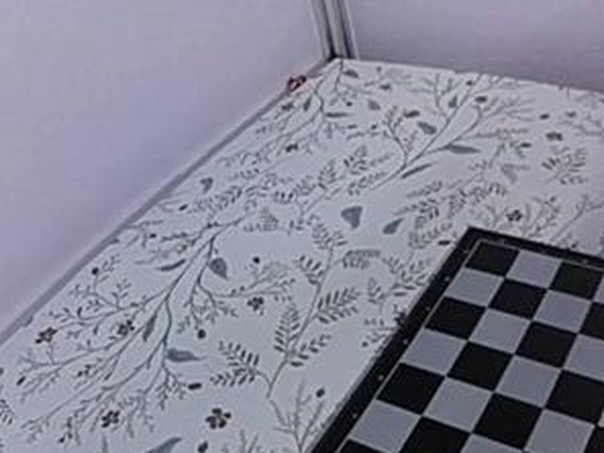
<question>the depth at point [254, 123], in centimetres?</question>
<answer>The distance from the camera to point [254, 123] is 75.6 centimetres.</answer>
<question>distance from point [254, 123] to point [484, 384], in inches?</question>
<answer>The Euclidean distance from point [254, 123] to point [484, 384] measures 17.7 inches.</answer>
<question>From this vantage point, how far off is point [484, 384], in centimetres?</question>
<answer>The range from the camera to point [484, 384] is 39.0 centimetres.</answer>
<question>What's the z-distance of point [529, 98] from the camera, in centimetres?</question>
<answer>In this image, the depth of point [529, 98] is roughly 67.9 centimetres.</answer>
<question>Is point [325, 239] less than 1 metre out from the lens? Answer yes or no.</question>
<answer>Yes</answer>
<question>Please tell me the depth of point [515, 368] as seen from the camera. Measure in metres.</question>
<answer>Seen from the camera, point [515, 368] lies at a depth of 0.395 metres.</answer>
